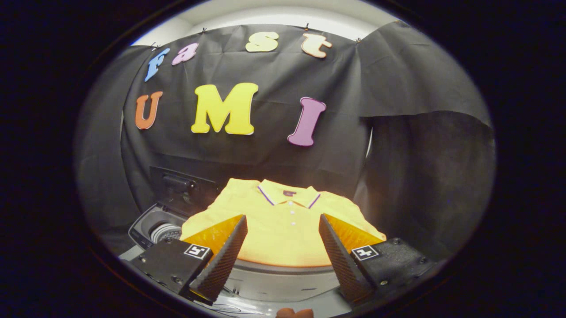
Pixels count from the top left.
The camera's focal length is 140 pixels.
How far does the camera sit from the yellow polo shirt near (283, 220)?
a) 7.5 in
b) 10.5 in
b
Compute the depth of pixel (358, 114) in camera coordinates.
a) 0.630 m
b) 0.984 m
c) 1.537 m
a
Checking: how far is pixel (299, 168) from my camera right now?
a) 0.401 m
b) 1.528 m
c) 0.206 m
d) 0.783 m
d
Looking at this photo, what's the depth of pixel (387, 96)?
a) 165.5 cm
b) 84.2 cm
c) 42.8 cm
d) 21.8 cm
c
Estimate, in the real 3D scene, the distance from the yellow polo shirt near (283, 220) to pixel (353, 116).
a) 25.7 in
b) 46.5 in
a
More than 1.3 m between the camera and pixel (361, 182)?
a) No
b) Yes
a
